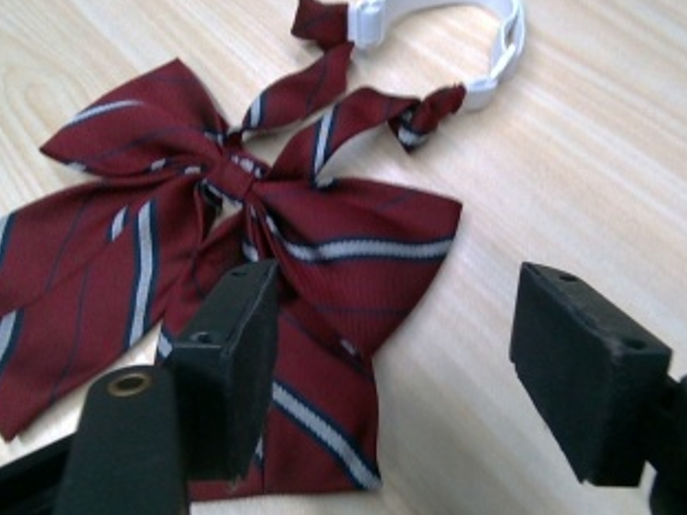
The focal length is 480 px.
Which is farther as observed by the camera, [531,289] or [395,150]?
[395,150]

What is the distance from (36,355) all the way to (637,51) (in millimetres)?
220

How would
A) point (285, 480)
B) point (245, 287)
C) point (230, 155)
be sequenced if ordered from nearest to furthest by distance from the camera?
point (245, 287)
point (285, 480)
point (230, 155)

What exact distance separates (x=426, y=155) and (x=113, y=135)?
0.336 ft

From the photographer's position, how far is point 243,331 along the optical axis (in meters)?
0.074

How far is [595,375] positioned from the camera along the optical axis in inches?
2.77

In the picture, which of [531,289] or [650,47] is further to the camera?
[650,47]

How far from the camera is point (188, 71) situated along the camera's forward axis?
17.4 centimetres

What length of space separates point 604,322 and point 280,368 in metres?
0.084

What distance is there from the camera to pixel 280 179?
0.148m

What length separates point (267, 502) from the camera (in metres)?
0.121

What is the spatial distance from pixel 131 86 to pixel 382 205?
0.101m

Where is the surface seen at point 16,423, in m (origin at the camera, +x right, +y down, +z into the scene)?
(-0.088, 0.045, 0.129)

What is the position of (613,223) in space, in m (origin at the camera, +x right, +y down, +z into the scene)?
(0.083, -0.010, 0.145)

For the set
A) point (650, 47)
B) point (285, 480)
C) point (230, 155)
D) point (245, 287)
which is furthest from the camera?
point (650, 47)

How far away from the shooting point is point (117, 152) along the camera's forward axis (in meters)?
0.154

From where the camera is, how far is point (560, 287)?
0.085m

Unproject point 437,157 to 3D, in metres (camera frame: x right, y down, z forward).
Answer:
(0.031, -0.033, 0.158)

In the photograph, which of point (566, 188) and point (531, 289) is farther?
point (566, 188)

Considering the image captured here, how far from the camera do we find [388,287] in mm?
130

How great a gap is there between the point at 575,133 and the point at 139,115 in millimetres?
144

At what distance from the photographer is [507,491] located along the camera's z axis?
0.119 m
